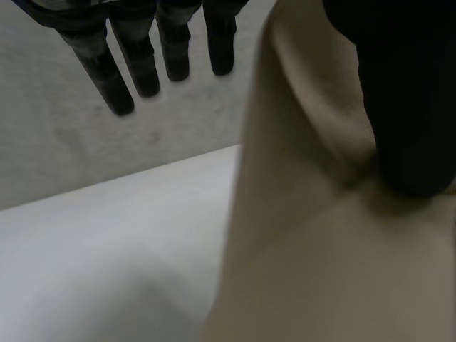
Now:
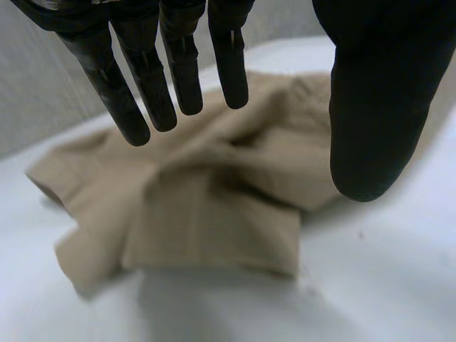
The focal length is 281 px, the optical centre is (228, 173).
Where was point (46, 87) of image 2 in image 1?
[22, 147]
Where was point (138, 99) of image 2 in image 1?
[132, 175]
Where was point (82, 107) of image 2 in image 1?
[61, 175]
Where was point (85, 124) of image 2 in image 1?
[60, 196]
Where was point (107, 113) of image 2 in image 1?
[90, 187]
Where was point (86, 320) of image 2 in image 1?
out of view
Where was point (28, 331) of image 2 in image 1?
out of view
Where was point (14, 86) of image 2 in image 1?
out of view
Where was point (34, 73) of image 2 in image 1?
[12, 129]
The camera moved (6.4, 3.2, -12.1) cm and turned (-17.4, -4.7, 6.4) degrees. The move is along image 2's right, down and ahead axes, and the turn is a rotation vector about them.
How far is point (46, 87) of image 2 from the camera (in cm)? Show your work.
In image 1: (22, 147)
Lens distortion: small
Corrected for the turn = (22, 147) rotated by (17.4, 4.7, -6.4) degrees = (38, 83)
Parallax in x = 38 - 46 = -8 px, too small to triangulate
Depth ≈ 61.6 cm
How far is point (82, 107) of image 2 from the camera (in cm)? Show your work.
In image 1: (61, 175)
Lens distortion: small
Corrected for the turn = (61, 175) rotated by (17.4, 4.7, -6.4) degrees = (82, 107)
Parallax in x = 82 - 82 = 0 px, too small to triangulate
Depth ≈ 67.0 cm
